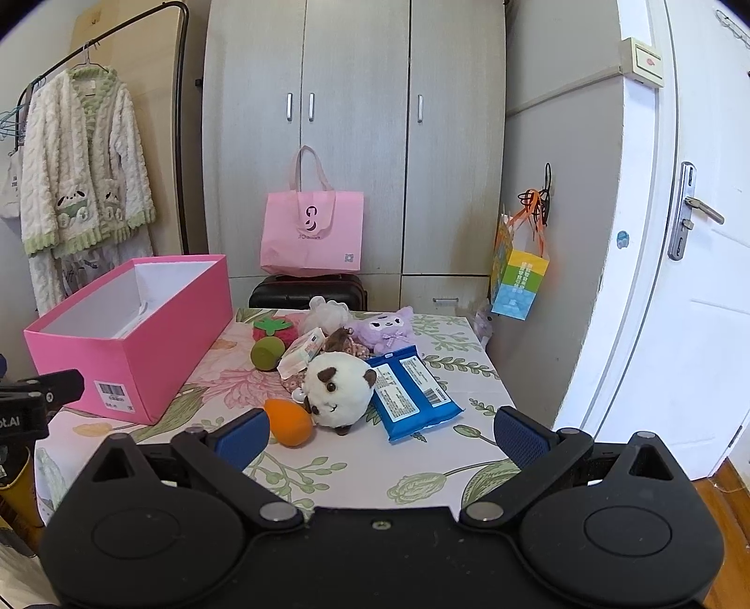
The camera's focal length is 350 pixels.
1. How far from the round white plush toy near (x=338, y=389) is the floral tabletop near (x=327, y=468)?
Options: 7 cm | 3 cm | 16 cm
7 cm
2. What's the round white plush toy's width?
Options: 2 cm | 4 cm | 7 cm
7 cm
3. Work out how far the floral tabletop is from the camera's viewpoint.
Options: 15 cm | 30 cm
30 cm
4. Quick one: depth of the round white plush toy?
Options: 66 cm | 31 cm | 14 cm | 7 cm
31 cm
